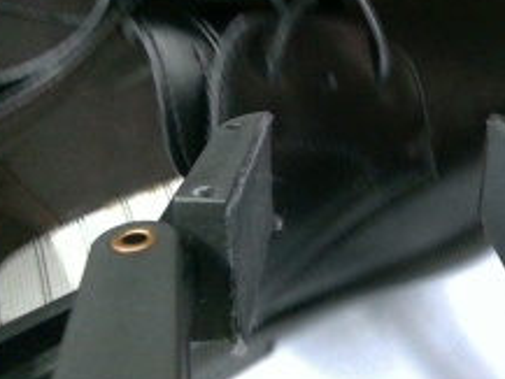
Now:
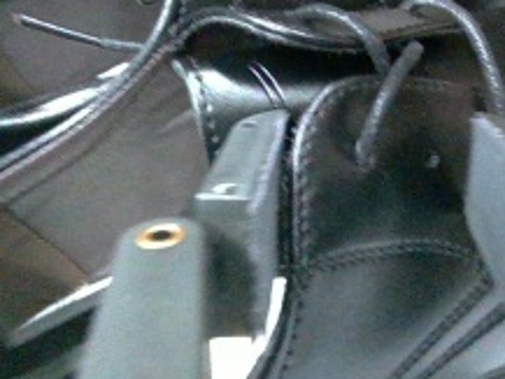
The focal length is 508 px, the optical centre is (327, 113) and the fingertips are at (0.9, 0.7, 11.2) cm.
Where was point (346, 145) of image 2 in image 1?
[259, 62]
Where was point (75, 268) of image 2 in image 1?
[47, 209]
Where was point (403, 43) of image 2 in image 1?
out of view
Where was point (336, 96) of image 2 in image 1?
[251, 32]
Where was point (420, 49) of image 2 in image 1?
out of view
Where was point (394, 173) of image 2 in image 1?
[299, 90]
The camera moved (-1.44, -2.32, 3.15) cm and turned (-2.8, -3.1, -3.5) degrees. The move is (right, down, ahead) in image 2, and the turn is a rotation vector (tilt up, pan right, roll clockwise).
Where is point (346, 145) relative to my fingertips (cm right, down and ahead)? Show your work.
Same point in image 1: (259, 62)
Lens distortion: small
Corrected for the turn = (259, 62) rotated by (2.8, 3.1, 3.5) degrees = (290, 34)
Parallax in y = 34 - 145 = -111 px
Pixels from centre = 34 - 113 = -79 px
Depth = (focal length * move down - pixels from centre * move ahead) / parallax = (508 * (-2.32) - (-79) * 3.15) / (-111) = (-1178.56 - (-248.85)) / (-111) = -929.71 / (-111) = 8.4 cm
Right of the camera = (x - centre x) * depth / focal length = (346 - 327) * 8.4 / 508 = 0.3 cm
Down from the camera = (y - centre y) * depth / focal length = (145 - 113) * 8.4 / 508 = 0.5 cm
Offset = (right, down, depth) - fingertips = (0.3, 0.5, 8.4) - (0.9, 0.7, 11.2) = (-0.6, -0.2, -2.8) cm
Is that point where the fingertips would close? maybe
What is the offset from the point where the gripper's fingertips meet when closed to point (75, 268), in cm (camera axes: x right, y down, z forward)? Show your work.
Same point in image 1: (47, 209)
Lens distortion: small
Corrected for the turn = (47, 209) rotated by (2.8, 3.1, 3.5) degrees = (79, 165)
Parallax in y = 165 - 268 = -103 px
Pixels from centre = 165 - 113 = 52 px
Depth = (focal length * move down - pixels from centre * move ahead) / parallax = (508 * (-2.32) - 52 * 3.15) / (-103) = (-1178.56 - 163.8) / (-103) = -1342.36 / (-103) = 13.0 cm
Right of the camera = (x - centre x) * depth / focal length = (75 - 327) * 13.0 / 508 = -6.4 cm
Down from the camera = (y - centre y) * depth / focal length = (268 - 113) * 13.0 / 508 = 4.0 cm
Offset = (right, down, depth) - fingertips = (-6.4, 4.0, 13.0) - (0.9, 0.7, 11.2) = (-7.3, 3.3, 1.8) cm
Is that point where the fingertips would close? no
